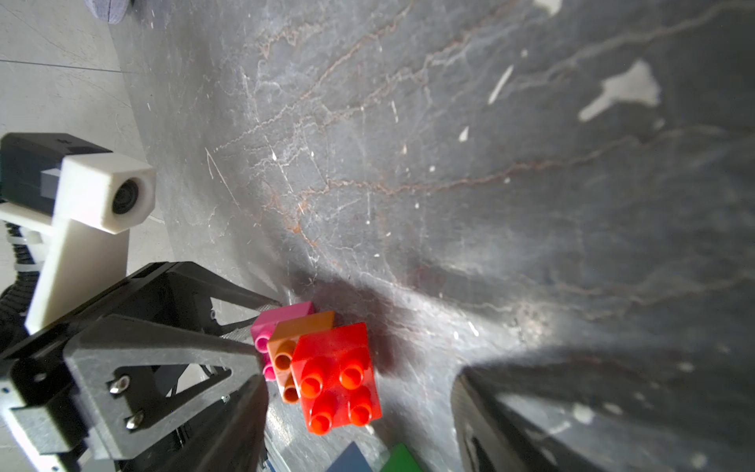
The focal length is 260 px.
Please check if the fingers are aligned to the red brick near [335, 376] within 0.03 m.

yes

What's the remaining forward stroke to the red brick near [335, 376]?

0.011 m

